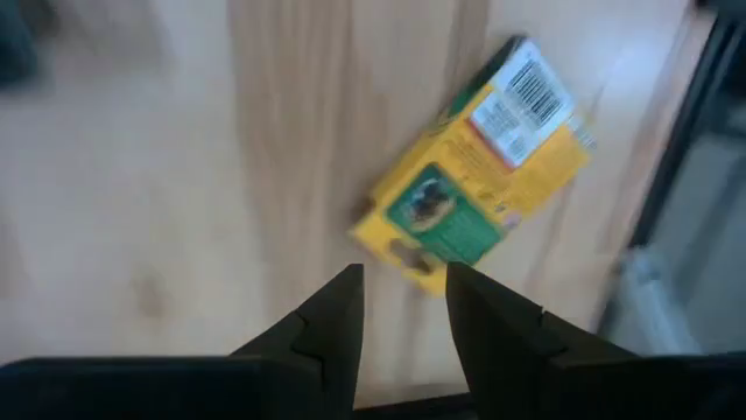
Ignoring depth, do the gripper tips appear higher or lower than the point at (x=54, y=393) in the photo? higher
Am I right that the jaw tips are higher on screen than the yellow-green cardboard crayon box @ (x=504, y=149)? no
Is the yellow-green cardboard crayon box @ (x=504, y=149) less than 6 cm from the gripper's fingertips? no
